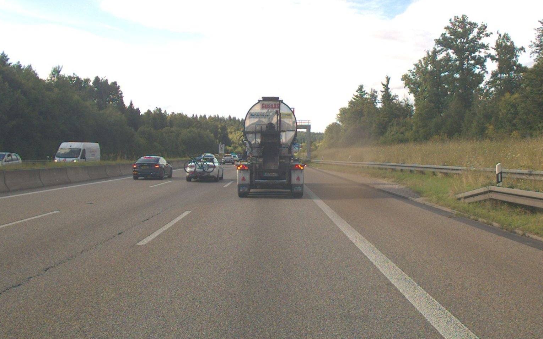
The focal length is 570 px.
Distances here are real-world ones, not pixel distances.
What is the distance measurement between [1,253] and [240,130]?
12521 millimetres

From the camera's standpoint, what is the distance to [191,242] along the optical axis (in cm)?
1024

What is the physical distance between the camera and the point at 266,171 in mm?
20565

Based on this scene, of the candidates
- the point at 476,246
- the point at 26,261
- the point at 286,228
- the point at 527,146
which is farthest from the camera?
the point at 527,146

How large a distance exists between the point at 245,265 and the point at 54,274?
2.49 meters

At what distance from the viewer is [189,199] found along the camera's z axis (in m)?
20.1

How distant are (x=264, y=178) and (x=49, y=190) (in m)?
9.18

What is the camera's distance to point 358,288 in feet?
22.3

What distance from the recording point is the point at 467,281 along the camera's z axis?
23.2 ft

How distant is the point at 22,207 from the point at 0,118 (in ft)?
182

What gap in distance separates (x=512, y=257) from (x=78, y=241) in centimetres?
733

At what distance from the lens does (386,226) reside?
494 inches

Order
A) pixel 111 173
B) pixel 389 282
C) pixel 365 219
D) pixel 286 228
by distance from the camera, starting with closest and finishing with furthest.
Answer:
1. pixel 389 282
2. pixel 286 228
3. pixel 365 219
4. pixel 111 173

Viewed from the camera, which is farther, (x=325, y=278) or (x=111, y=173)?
(x=111, y=173)

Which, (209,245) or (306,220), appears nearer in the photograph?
(209,245)

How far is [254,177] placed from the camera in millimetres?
20502

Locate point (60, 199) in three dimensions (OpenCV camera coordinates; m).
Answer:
(-7.18, 0.97, 19.75)

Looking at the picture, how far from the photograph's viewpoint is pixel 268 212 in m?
15.5

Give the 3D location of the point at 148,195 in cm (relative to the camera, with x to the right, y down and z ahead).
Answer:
(-469, 94, 2195)

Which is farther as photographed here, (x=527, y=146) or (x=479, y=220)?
(x=527, y=146)

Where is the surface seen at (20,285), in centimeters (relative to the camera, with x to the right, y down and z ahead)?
(-297, 131, 689)

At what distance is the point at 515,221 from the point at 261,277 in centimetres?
737

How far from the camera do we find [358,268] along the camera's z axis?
312 inches
